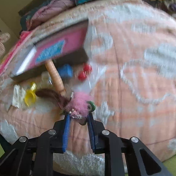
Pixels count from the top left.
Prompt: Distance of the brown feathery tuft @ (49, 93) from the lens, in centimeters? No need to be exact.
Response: 18 cm

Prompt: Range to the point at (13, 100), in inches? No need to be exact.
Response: 9 in

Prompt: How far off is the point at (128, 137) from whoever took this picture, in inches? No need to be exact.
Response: 5 in

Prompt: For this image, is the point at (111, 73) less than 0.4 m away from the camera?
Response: yep

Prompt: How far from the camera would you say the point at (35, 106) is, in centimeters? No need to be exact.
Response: 21 cm

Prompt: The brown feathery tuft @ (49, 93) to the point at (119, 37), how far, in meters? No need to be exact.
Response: 0.22 m

